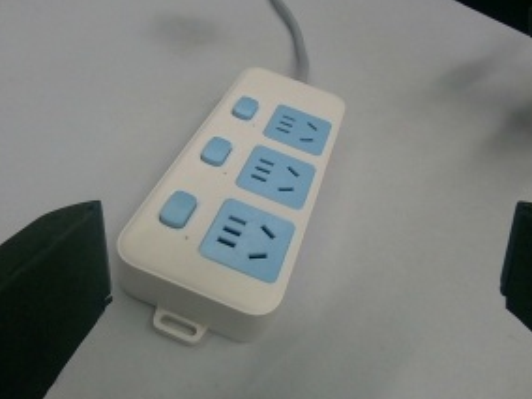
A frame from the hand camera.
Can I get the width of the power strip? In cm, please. 7.0 centimeters
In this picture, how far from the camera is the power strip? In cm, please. 18.7 centimeters
